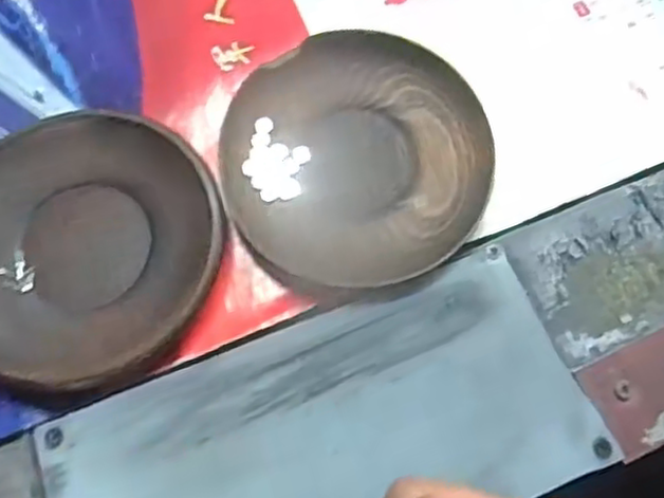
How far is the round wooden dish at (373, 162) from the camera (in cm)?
32.7
